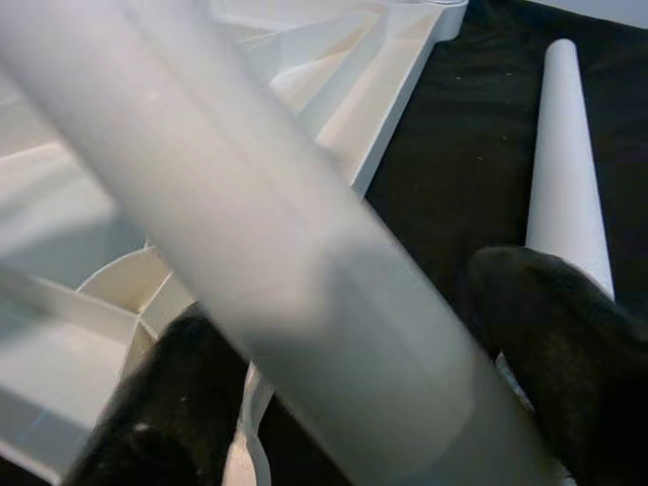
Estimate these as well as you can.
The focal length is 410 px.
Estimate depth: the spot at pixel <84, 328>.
That's 15.8 centimetres.
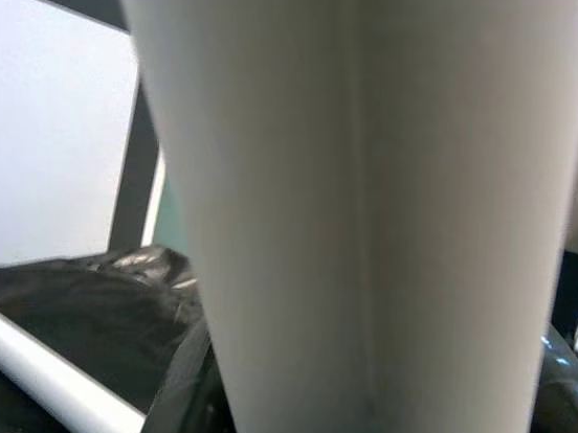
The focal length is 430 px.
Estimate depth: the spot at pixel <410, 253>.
That's 4.5 centimetres.
